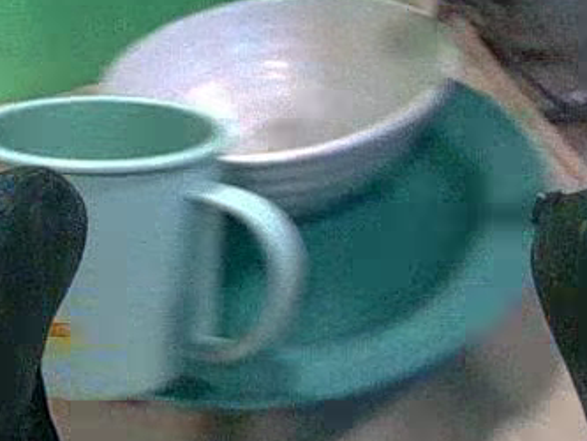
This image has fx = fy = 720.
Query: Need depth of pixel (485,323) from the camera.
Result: Looks like 244 millimeters.
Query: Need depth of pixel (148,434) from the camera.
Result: Looks like 261 millimeters.
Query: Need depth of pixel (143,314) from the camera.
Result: Looks like 215 millimeters.
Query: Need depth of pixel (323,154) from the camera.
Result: Looks like 274 millimeters.
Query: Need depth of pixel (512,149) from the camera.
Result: Looks like 302 millimeters.
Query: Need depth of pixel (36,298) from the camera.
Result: Looks like 84 millimeters.
